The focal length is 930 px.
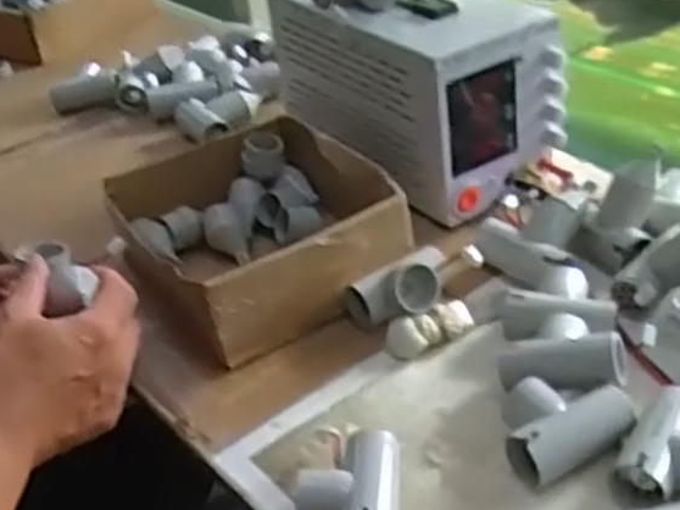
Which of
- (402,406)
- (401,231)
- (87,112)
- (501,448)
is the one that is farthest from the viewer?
(87,112)

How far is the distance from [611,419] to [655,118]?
18.99 inches

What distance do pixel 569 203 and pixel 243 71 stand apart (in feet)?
1.533

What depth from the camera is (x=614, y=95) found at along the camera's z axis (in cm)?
97.4

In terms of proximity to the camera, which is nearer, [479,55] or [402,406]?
[402,406]

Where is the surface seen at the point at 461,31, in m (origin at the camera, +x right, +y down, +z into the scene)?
(0.099, -0.183, 0.759)

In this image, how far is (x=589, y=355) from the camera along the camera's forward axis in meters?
0.561

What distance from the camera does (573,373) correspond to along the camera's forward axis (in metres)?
0.564

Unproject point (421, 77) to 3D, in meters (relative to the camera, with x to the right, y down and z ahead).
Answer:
(0.063, -0.138, 0.725)

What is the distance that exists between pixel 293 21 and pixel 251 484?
45.4 centimetres

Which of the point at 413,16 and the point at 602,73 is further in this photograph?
the point at 602,73

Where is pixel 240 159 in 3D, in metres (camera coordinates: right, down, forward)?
(-0.086, -0.083, 0.814)

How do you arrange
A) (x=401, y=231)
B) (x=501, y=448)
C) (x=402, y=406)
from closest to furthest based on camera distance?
(x=501, y=448) < (x=402, y=406) < (x=401, y=231)

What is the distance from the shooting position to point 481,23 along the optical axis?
0.752 meters

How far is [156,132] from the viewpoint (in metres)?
1.033

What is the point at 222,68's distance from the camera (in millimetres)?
1055

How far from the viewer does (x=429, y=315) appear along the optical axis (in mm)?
650

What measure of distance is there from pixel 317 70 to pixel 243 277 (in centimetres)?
29.2

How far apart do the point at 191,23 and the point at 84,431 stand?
93.0 centimetres

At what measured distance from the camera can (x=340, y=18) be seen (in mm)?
758

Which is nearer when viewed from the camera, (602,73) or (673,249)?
(673,249)

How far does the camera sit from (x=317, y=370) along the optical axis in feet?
2.129

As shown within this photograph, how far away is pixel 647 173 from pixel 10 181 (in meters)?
0.653
